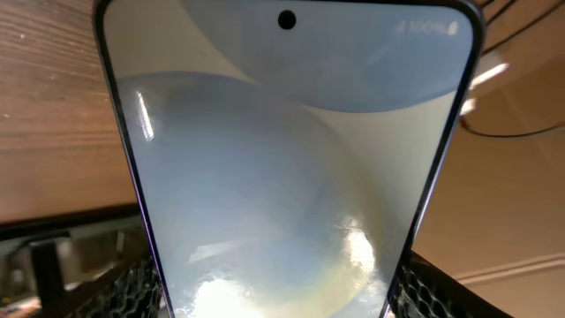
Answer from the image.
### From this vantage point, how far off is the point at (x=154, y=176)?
2.9 inches

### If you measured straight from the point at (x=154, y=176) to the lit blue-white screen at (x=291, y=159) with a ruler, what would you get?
1.4 inches

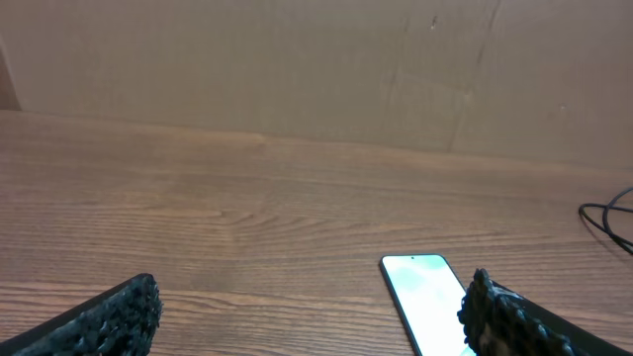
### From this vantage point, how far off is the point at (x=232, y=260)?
13.0 inches

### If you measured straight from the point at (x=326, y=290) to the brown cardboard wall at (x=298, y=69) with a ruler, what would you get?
15.7 inches

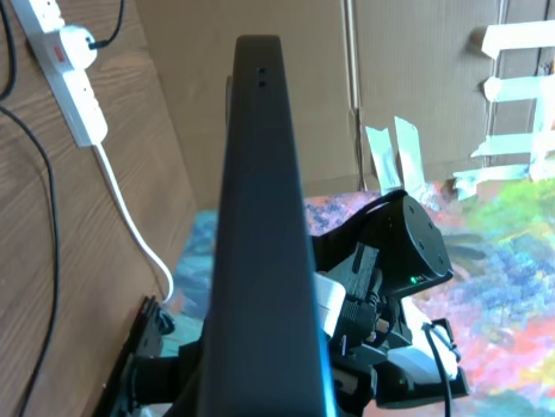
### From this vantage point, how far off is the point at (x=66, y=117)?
20.1 inches

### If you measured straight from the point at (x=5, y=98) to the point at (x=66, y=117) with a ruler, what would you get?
4.0 inches

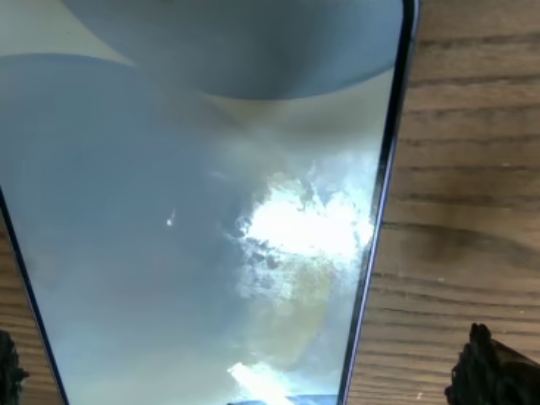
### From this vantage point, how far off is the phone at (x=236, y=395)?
4.9 inches

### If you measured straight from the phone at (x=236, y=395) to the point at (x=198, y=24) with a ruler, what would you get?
3.6 inches

